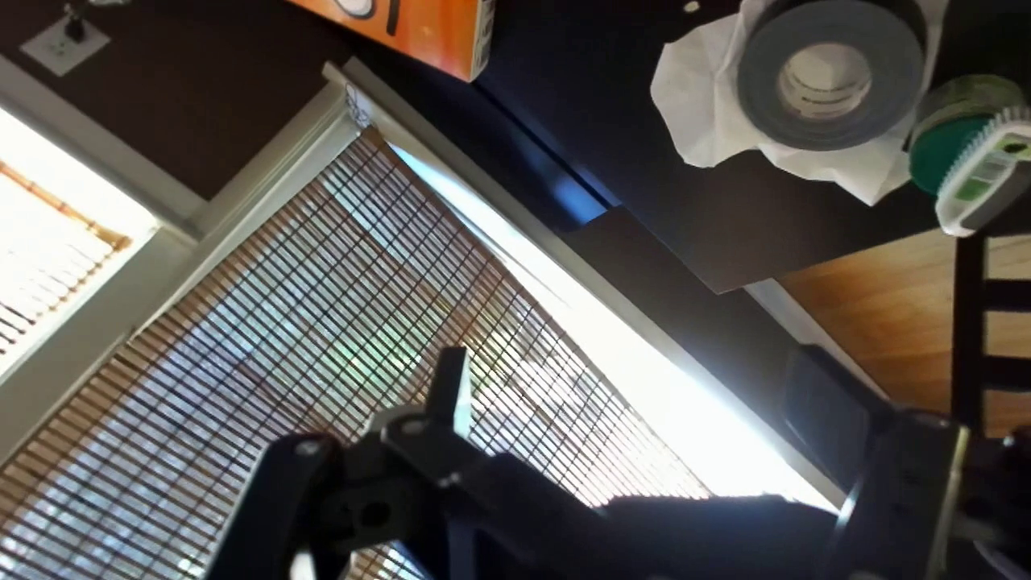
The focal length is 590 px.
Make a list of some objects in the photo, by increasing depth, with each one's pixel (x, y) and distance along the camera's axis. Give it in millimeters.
white scrub brush: [991, 171]; 483 mm
green tape roll: [951, 114]; 512 mm
gray duct tape roll: [813, 75]; 560 mm
crumpled white paper: [693, 85]; 642 mm
black wooden chair: [975, 372]; 810 mm
white wall outlet: [52, 48]; 980 mm
bamboo window blind: [49, 250]; 1018 mm
bamboo window blind: [338, 311]; 1238 mm

